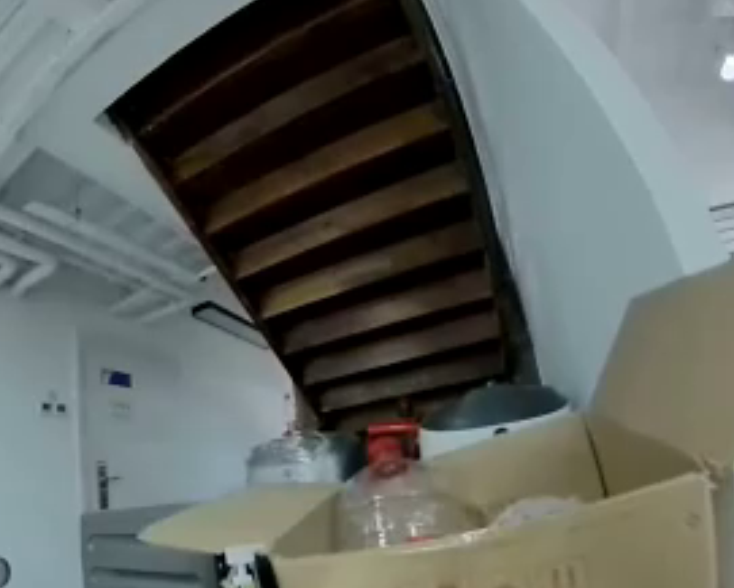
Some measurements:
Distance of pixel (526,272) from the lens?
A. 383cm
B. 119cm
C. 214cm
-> C
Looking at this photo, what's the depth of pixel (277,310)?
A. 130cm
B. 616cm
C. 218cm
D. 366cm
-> C
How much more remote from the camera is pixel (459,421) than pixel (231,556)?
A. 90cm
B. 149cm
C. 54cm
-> A
